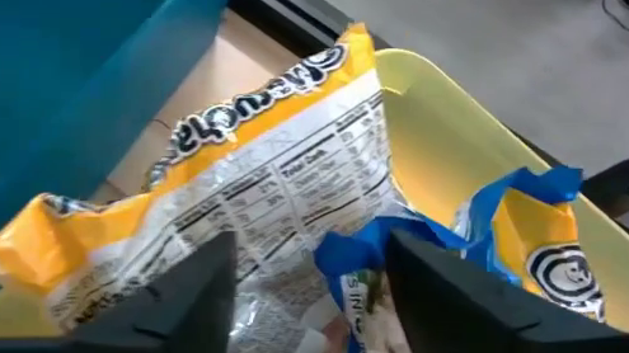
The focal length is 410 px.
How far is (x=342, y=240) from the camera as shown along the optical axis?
9.9 centimetres

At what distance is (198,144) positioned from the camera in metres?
0.098

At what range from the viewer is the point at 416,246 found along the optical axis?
0.094m

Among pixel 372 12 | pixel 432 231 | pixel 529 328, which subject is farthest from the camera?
pixel 372 12

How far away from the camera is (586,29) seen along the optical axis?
6.921 ft

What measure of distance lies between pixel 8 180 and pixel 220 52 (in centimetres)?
14.7

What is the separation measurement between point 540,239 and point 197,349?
0.093m

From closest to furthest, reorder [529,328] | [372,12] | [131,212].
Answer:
1. [529,328]
2. [131,212]
3. [372,12]

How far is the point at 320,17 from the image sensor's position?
24.9 centimetres

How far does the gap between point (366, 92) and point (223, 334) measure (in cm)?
7.7

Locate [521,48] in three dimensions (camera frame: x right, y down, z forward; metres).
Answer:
(0.909, -0.563, 1.898)

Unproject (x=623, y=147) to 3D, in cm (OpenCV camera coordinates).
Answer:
(123.6, -11.4, 175.1)

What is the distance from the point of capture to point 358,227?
11.4cm

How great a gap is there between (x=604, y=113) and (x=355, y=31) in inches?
82.28

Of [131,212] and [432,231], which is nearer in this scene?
[131,212]

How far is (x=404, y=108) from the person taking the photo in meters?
0.177

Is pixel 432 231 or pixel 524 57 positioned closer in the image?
pixel 432 231

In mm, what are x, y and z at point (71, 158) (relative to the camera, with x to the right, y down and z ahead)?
(-84, -6, 136)

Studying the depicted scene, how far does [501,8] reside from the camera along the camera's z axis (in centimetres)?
200.3

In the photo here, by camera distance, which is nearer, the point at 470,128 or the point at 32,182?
the point at 32,182

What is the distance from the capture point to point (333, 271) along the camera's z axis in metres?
0.099

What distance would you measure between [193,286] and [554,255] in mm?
95

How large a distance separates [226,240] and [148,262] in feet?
0.061
